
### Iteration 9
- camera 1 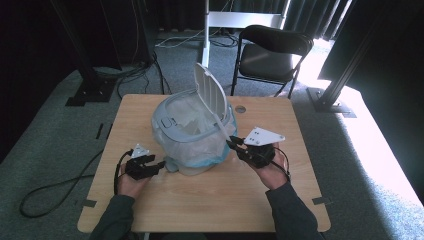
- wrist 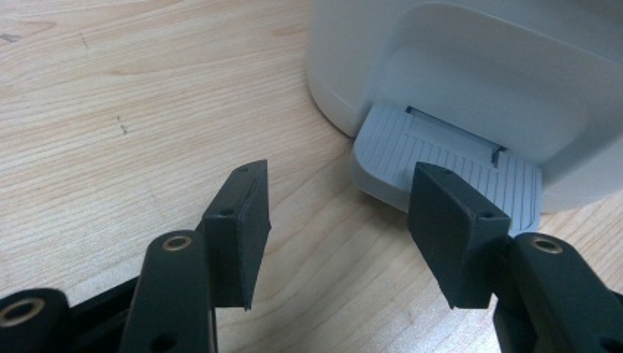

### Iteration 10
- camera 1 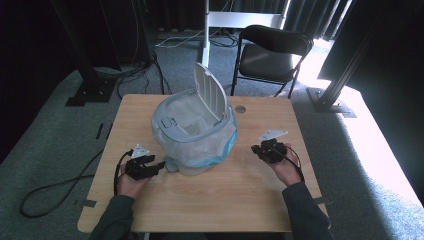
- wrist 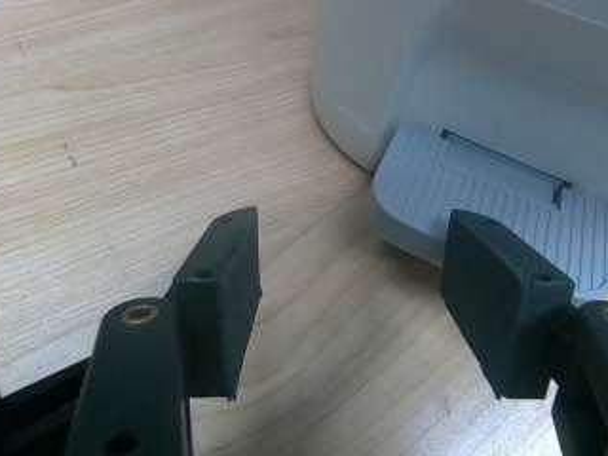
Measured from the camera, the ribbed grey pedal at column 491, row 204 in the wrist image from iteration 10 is 11 centimetres away.
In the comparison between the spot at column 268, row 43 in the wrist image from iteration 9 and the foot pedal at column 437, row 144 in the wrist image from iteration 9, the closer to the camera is the foot pedal at column 437, row 144 in the wrist image from iteration 9.
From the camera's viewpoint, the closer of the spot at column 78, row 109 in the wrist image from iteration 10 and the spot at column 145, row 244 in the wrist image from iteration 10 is the spot at column 145, row 244 in the wrist image from iteration 10.
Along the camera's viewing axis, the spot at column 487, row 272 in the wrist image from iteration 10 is 8 centimetres out.
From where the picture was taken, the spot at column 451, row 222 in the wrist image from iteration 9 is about 8 centimetres away.
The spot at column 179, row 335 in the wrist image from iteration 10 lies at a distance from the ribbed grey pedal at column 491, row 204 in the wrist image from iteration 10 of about 9 centimetres.
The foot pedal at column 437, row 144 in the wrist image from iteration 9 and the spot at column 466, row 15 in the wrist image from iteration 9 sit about 5 centimetres from each other.
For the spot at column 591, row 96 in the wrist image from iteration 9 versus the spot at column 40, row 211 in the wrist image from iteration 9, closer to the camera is the spot at column 591, row 96 in the wrist image from iteration 9.
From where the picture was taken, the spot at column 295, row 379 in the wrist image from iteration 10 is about 11 centimetres away.
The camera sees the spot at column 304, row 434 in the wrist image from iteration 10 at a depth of 11 centimetres.
